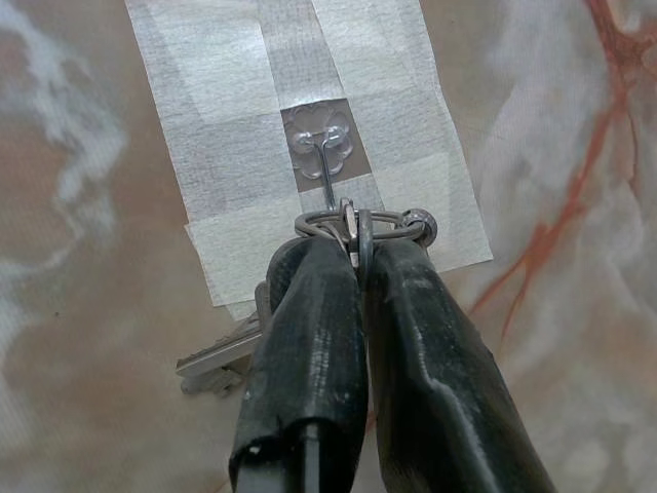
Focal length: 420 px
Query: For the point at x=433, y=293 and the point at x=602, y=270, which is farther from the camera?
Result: the point at x=602, y=270
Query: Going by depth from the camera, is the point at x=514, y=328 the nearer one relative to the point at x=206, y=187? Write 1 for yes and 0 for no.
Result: 0
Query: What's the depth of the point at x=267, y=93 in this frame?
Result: 12.1 cm
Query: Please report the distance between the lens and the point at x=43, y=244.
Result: 11.1 cm
